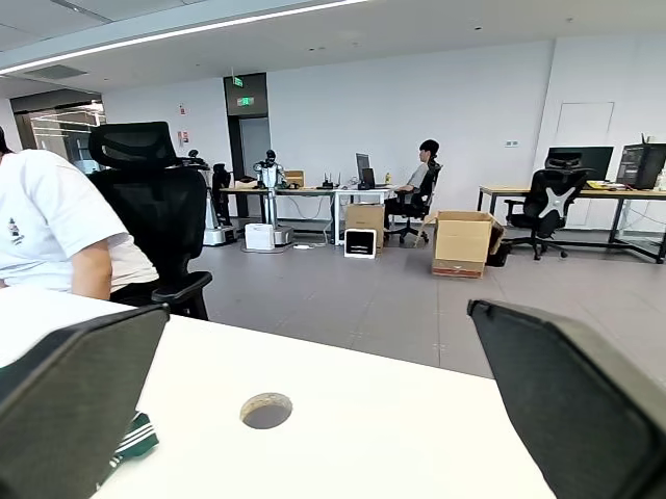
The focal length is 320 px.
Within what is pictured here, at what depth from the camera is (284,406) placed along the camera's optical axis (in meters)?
0.328

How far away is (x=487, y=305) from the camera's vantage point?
90 mm

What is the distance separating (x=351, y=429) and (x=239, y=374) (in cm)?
15.0

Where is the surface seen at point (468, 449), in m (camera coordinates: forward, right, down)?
(0.267, 0.117, 0.149)

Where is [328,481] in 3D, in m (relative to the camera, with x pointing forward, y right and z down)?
(0.244, -0.001, 0.162)

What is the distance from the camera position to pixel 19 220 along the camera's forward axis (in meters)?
0.865

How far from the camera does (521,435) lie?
0.074 meters

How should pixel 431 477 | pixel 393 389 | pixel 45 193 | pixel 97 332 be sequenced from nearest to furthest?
pixel 97 332
pixel 431 477
pixel 393 389
pixel 45 193

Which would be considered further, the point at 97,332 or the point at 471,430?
the point at 471,430

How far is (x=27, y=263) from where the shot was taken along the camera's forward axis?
89.8cm

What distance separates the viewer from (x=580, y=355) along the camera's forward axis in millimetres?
58

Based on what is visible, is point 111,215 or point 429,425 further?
point 111,215

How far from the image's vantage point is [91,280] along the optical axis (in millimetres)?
879

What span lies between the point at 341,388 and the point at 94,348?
30.3 centimetres

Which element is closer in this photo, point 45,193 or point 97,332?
point 97,332

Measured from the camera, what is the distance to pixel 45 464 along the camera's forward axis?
0.169 ft

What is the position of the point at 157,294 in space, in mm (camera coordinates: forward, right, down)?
(905, -493, 63)

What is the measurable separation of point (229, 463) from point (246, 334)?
0.204 meters

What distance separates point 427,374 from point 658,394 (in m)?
0.330

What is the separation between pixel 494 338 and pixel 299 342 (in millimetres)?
359

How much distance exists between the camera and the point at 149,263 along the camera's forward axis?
1.020 meters

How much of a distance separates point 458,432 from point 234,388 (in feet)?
0.753

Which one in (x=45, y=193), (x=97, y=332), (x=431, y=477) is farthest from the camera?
(x=45, y=193)
